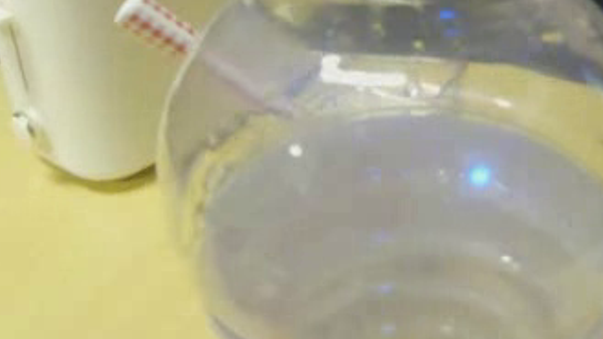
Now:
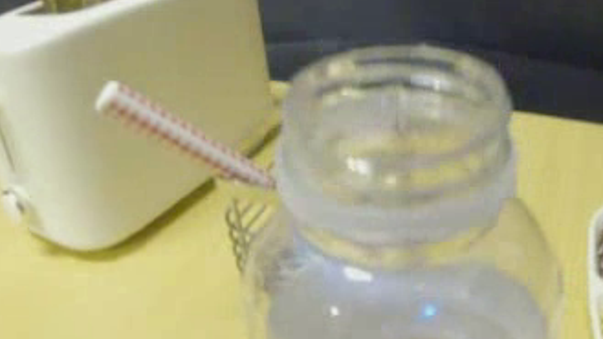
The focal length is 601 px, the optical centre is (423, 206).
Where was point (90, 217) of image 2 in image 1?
[104, 143]
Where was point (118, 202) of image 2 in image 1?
[134, 130]
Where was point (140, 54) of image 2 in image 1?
out of view
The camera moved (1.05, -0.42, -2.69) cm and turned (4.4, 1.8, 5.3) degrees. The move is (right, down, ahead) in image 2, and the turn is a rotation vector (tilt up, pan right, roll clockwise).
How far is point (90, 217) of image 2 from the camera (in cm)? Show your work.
Match in image 1: (104, 143)
Lens distortion: too large to triangulate
Depth ≈ 33.8 cm
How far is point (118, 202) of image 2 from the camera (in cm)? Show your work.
Match in image 1: (134, 130)
Lens distortion: too large to triangulate
Depth ≈ 34.8 cm
